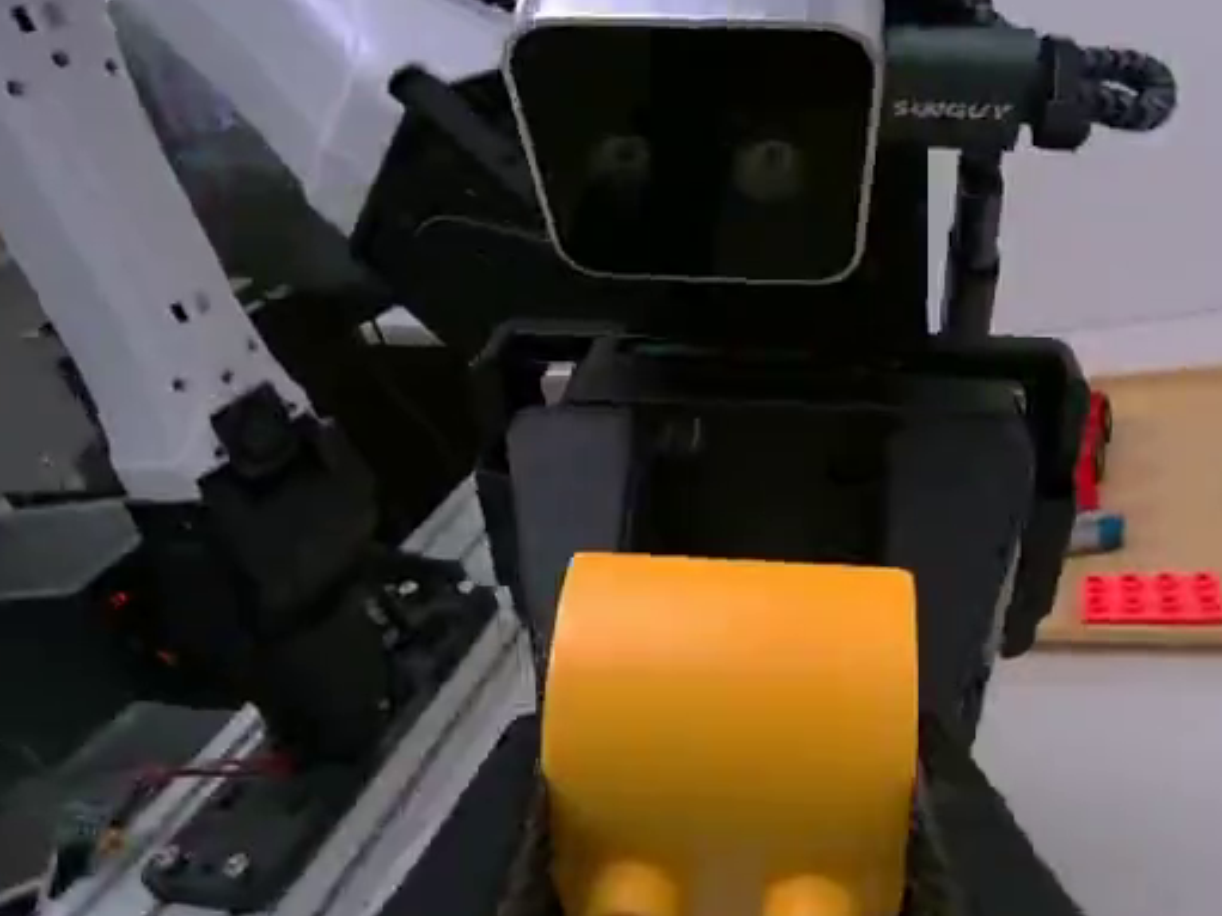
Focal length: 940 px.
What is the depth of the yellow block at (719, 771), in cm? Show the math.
True span: about 3.1 cm
Edges: (544, 771), (917, 771)
Span in pixels = 917 - 544 = 373 px
Distance from the camera = focal length * true span / span in pixels = 940 * 3.1 / 373 = 7.8 cm
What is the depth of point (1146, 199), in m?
0.70
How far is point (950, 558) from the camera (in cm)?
12.4
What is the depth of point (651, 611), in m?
0.08
